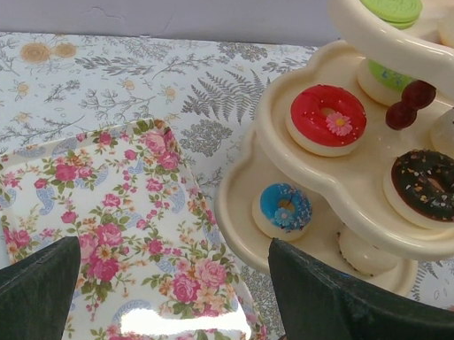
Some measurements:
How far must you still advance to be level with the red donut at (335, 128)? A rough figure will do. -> 6 inches ahead.
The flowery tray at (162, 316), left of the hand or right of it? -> Confirmed: left.
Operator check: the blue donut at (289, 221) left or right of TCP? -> Right, judging by the image.
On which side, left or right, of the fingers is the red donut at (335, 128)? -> Should be right.
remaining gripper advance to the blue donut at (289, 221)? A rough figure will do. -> Roughly 6 inches ahead of the tips.
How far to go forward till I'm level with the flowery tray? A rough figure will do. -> Close to 2 inches.
